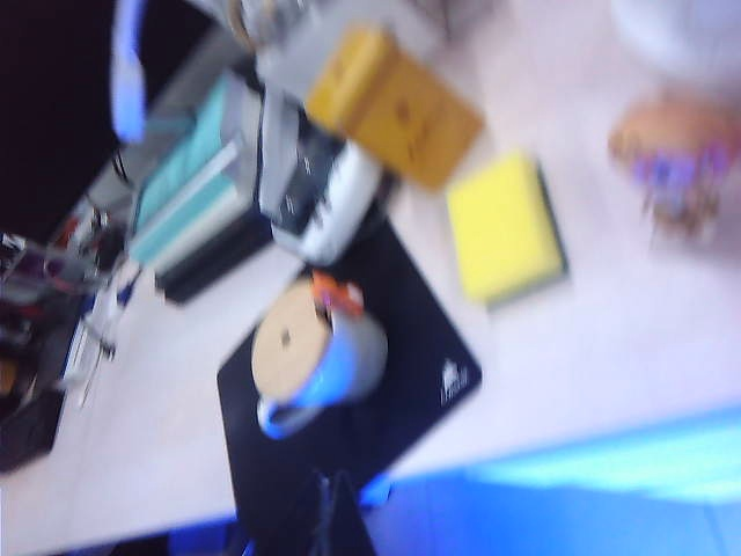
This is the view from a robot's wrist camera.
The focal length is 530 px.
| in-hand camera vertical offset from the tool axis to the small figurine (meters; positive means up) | 0.006 |
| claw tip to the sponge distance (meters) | 0.295 |
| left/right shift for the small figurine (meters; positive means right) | 0.142 |
